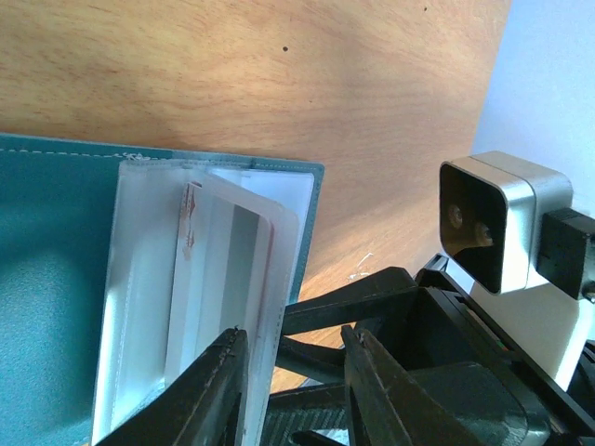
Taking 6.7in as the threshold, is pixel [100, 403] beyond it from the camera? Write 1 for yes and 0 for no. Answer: 0
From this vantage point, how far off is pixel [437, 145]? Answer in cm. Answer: 40.6
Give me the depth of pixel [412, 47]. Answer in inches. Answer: 10.6
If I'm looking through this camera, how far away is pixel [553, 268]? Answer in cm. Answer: 11.2
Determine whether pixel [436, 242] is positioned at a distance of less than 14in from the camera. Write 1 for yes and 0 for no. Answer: 0
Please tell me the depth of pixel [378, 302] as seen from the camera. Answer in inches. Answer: 6.2
